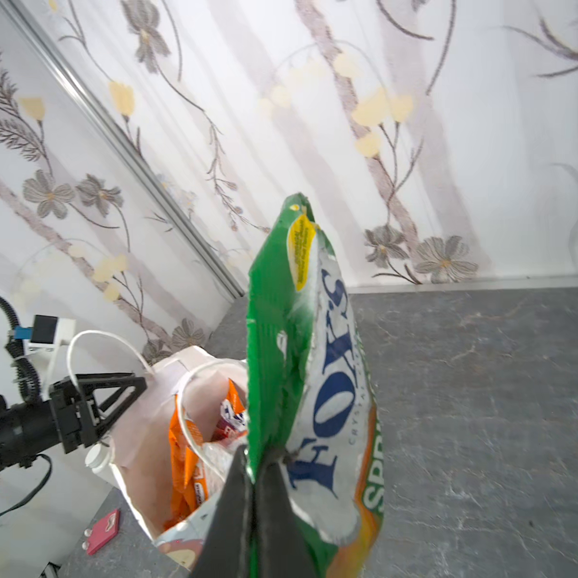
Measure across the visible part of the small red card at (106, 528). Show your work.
Physical size ≈ 8.2 cm
Edges: (85, 546), (119, 518)
Size in pixels = √((119 − 85)² + (546 − 518)²) = 44 px
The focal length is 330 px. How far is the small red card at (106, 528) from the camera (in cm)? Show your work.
Distance from the camera = focal length × physical size ÷ size in pixels = 330 × 8.2 ÷ 44 = 61.5 cm
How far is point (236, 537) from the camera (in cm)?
6.2
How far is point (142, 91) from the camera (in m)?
0.69
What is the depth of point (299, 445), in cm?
9.4
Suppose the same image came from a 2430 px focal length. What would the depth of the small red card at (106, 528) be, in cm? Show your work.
Distance from the camera = focal length × physical size ÷ size in pixels = 2430 × 8.2 ÷ 44 = 452.9 cm
